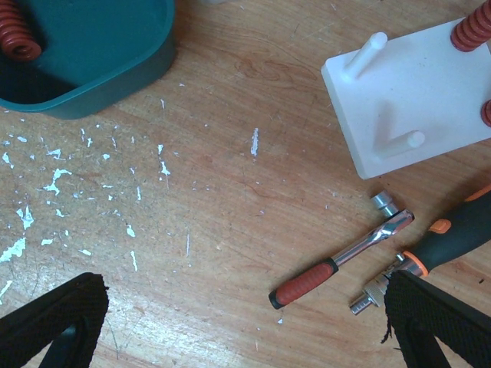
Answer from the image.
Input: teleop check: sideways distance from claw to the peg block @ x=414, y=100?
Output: Probably 0.159 meters to the right.
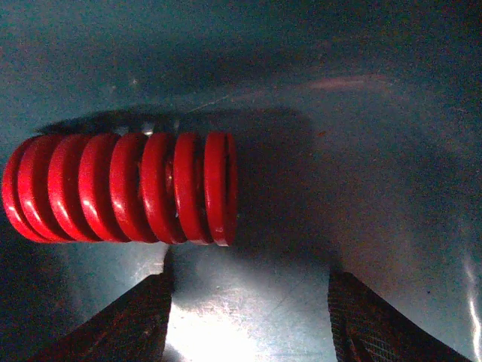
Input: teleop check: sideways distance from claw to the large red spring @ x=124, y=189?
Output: Probably 0.030 meters to the left.
